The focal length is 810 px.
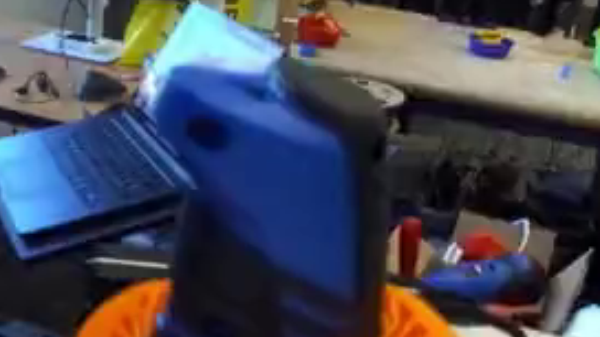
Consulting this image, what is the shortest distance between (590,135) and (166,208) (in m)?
1.362

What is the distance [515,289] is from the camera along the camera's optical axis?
3.477ft

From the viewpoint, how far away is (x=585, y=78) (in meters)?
2.406

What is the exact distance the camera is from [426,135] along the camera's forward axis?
3138 mm

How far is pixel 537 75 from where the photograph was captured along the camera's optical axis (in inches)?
93.53

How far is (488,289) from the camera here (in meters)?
1.032

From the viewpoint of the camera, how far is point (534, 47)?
2.700 meters

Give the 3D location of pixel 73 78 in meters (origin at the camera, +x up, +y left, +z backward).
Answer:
(0.206, 0.517, -1.842)

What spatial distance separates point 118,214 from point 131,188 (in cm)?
6.4

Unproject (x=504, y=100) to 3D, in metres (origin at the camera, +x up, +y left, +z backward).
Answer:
(0.171, -0.517, -2.115)

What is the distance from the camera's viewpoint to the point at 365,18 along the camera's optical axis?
2.818 meters

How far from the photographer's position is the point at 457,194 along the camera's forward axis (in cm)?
296.5

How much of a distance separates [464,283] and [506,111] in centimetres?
117.7

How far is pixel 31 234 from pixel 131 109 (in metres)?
0.395

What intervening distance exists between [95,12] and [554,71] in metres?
1.311

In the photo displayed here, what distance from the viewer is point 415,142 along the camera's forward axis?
299.9 cm

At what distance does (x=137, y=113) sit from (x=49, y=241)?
37.1cm

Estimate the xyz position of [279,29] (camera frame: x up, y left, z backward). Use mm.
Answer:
(395, 63, -2353)
